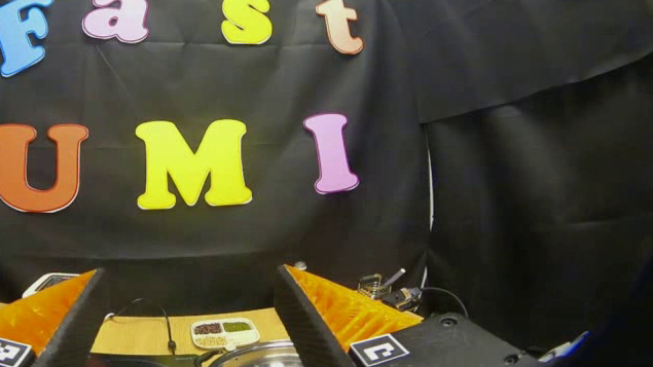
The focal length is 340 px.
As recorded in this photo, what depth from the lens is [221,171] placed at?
3.039ft

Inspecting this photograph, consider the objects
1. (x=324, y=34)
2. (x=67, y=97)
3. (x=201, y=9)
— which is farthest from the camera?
(x=324, y=34)

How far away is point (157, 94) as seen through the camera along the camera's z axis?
2.717 ft

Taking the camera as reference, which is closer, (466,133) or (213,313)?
(213,313)

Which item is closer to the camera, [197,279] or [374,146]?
[197,279]

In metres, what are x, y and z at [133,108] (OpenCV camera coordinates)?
(-0.544, -0.239, 0.792)

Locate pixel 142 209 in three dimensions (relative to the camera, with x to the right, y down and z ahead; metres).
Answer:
(-0.500, 0.096, 0.808)

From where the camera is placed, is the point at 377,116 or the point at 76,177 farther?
the point at 377,116

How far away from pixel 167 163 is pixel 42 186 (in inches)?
14.89

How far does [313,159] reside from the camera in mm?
1045

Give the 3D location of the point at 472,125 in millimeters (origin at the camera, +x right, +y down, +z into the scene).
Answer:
(551, -197, 1103)

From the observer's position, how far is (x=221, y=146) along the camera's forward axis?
3.036 feet

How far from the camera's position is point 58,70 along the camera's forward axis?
2.171 feet

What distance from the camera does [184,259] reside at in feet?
2.801

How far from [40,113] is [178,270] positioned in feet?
2.198

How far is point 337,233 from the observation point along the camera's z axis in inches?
42.50

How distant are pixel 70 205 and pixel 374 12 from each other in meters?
1.349

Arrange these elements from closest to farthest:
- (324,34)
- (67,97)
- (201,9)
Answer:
(67,97) < (201,9) < (324,34)

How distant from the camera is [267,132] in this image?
99.3cm

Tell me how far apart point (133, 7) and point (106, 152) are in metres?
0.561

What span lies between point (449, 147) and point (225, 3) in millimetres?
978

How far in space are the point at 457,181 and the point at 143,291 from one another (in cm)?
108.5

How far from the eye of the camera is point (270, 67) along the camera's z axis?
3.299 ft
